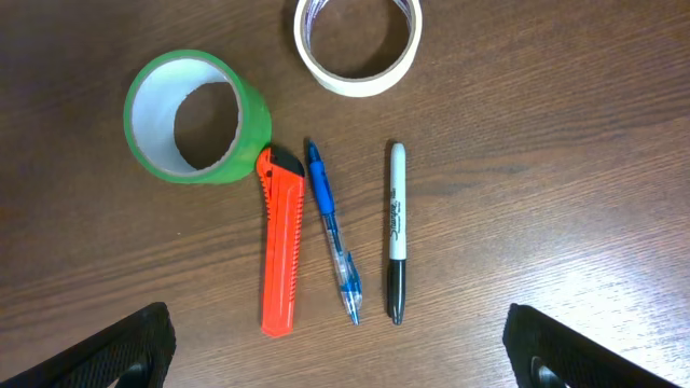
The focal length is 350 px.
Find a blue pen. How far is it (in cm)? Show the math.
Location: (346, 271)
Edges: (312, 143), (358, 318)
Size in the image = √((358 − 312)² + (318 − 143)²) = 181 px
Actual size ≈ 14.1 cm
Distance from the camera = focal length × actual size / size in the image = 350 × 14.1 / 181 = 27.3 cm
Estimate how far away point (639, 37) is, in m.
0.251
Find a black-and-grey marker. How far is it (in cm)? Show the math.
Location: (399, 232)
Edges: (395, 323), (399, 143)
Size in the image = √((399 − 395)² + (323 − 143)²) = 180 px
Actual size ≈ 13.7 cm
Distance from the camera = focal length × actual size / size in the image = 350 × 13.7 / 180 = 26.6 cm
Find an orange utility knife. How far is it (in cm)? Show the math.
Location: (278, 166)
Edges: (280, 147), (286, 334)
Size in the image = √((286 − 280)² + (334 − 147)²) = 187 px
Actual size ≈ 14.7 cm
Distance from the camera = focal length × actual size / size in the image = 350 × 14.7 / 187 = 27.5 cm
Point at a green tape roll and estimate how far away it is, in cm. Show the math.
Location: (185, 69)
Edges: (197, 51), (197, 182)
Size in the image = 182 − 51 = 131 px
Actual size ≈ 8.8 cm
Distance from the camera = focal length × actual size / size in the image = 350 × 8.8 / 131 = 23.5 cm
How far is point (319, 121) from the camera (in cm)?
27.6
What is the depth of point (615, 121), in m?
0.254
